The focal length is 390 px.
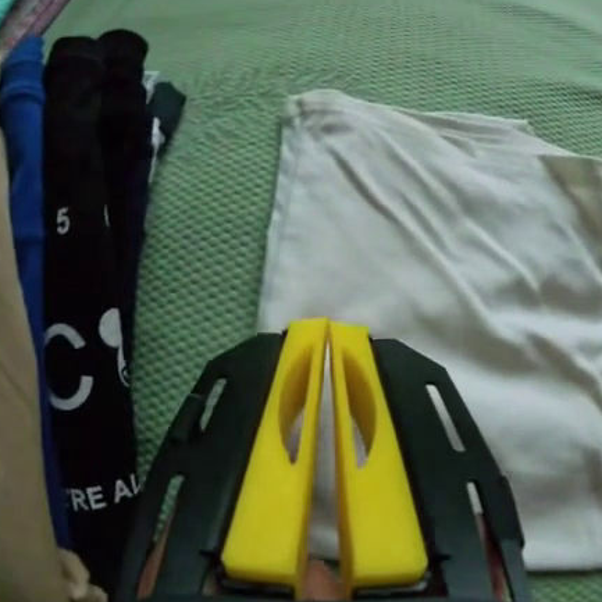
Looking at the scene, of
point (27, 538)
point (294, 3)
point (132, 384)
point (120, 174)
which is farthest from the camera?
point (294, 3)

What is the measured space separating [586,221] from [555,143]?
0.092m

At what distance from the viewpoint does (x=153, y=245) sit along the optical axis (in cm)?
31.7

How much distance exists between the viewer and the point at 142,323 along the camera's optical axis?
0.298m

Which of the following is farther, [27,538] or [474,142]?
[474,142]

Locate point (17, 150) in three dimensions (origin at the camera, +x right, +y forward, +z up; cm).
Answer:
(-16.9, 19.1, 9.3)

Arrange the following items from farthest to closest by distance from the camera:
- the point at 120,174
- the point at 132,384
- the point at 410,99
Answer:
the point at 410,99
the point at 132,384
the point at 120,174

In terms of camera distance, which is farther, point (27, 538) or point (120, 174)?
point (120, 174)

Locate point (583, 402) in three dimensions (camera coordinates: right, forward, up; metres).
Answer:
(0.211, 0.237, -0.071)

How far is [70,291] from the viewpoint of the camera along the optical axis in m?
0.205

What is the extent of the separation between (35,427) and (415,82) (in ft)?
1.394

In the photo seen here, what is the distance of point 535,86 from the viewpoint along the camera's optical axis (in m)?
0.349

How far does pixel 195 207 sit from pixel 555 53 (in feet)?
1.526

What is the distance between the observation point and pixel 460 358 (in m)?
0.259

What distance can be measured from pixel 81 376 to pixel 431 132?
339 mm

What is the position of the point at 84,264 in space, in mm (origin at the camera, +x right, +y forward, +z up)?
(-126, 209, 23)

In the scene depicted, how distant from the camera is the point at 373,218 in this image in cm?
30.3

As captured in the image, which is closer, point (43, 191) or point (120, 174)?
point (43, 191)

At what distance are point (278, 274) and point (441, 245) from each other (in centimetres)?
12.6

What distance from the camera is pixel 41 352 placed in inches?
7.78

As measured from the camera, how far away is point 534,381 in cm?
24.6

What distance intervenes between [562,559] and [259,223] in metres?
0.360

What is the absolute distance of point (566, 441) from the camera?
23.3cm
